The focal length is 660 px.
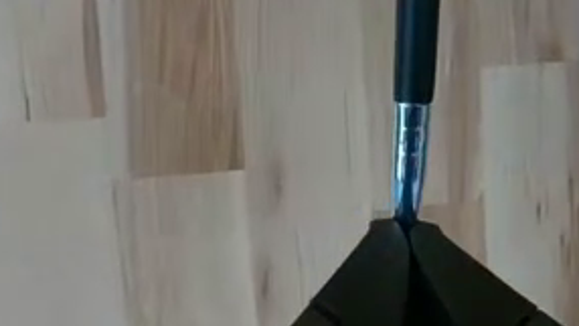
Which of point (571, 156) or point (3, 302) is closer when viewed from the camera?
point (3, 302)

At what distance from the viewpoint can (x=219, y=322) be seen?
0.763 feet

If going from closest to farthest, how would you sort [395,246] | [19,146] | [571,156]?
[395,246]
[19,146]
[571,156]

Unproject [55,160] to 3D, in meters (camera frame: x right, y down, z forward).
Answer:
(-0.075, -0.001, 0.220)

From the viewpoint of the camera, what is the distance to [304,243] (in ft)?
0.768

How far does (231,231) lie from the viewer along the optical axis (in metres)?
0.230

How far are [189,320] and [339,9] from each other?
0.394ft

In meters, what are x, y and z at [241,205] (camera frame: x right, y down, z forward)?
(-0.016, 0.015, 0.230)

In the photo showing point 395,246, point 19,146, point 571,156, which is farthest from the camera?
point 571,156

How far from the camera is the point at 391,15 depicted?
0.231 meters

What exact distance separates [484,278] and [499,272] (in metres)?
0.175

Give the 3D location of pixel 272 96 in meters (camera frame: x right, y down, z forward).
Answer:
(-0.005, -0.023, 0.228)

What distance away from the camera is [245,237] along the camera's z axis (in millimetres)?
231

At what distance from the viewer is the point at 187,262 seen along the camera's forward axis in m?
0.229

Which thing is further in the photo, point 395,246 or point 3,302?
point 3,302

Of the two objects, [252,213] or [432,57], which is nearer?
[432,57]

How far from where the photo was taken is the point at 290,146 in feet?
0.755

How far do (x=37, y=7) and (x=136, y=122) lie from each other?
47mm

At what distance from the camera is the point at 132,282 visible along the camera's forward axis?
227 millimetres

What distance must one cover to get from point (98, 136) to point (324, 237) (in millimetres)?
84

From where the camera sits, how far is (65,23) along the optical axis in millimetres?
217

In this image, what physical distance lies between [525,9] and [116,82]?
0.149m
